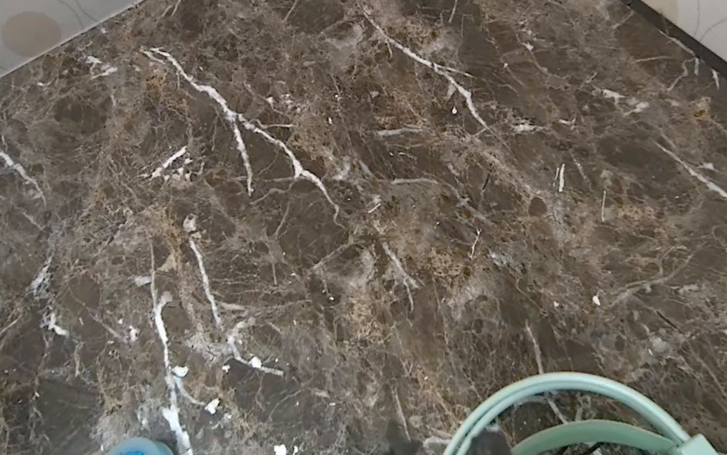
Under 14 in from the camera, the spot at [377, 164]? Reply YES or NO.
NO.
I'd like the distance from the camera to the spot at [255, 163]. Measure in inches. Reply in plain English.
Depth: 20.4 in.
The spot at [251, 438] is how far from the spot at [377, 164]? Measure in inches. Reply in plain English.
They're about 8.8 in apart.
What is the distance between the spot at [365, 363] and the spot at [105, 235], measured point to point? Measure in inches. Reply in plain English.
About 10.4 in, straight-line.
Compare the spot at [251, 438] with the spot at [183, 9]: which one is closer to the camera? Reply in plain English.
I'd say the spot at [251, 438].
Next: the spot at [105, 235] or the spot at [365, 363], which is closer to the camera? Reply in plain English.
That's the spot at [365, 363].
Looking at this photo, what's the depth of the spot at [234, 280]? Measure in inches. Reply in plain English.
18.6 in or so.
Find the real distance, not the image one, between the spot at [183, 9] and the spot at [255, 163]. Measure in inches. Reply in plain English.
Approximately 9.3 in.
